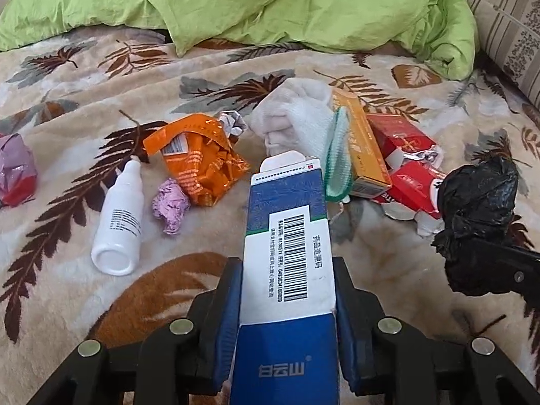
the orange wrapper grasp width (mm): 66
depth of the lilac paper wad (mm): 203
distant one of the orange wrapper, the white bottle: orange wrapper
